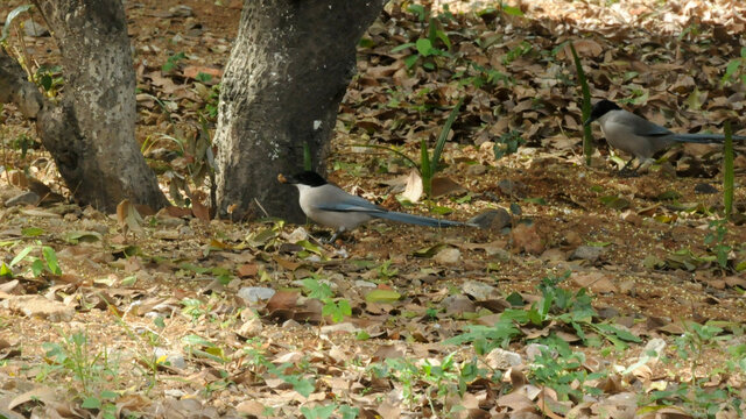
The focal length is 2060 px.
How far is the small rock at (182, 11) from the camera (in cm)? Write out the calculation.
Edge pixels: (168, 11), (193, 12)
True size ≈ 23.1 cm
Size in the image = sqrt((193 - 168)^2 + (12 - 11)^2) = 25 px
Depth = focal length * true size / size in the image = 2060 * 23.1 / 25 = 1903.4 cm
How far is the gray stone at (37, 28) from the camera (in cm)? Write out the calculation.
Edge pixels: (23, 29), (47, 29)
True size ≈ 20.8 cm
Size in the image = 47 - 23 = 24 px
Depth = focal length * true size / size in the image = 2060 * 20.8 / 24 = 1785.3 cm
